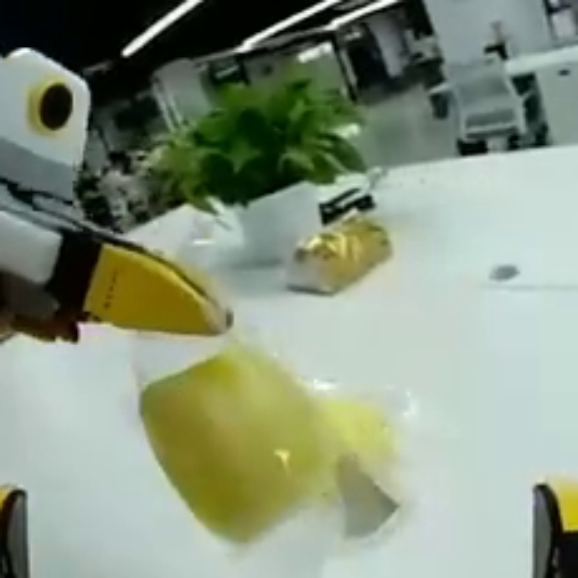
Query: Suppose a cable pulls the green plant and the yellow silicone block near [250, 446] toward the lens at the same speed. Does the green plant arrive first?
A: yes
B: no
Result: B
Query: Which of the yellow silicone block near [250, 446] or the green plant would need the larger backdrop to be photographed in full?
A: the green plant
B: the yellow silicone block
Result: A
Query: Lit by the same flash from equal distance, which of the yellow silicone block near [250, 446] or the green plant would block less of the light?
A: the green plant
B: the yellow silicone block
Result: B
